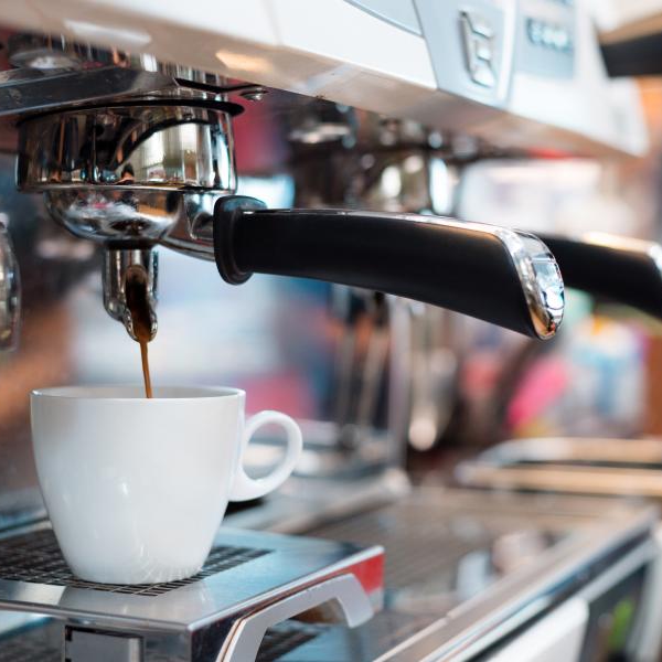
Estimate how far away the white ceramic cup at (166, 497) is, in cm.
46.9
